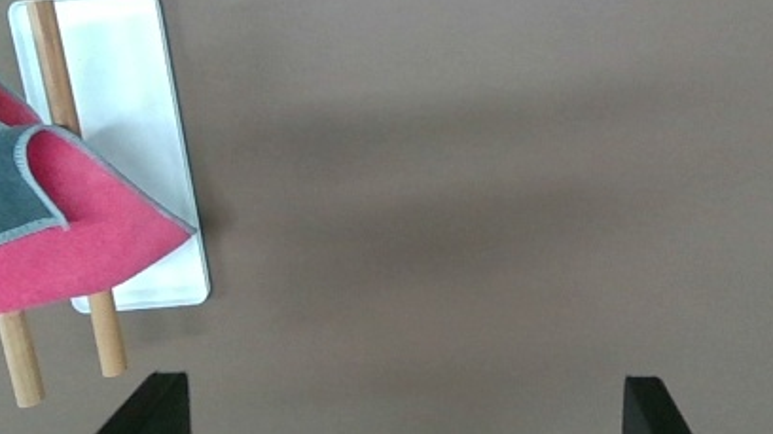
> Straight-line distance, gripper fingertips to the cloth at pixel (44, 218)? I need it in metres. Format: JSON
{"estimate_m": 0.344}
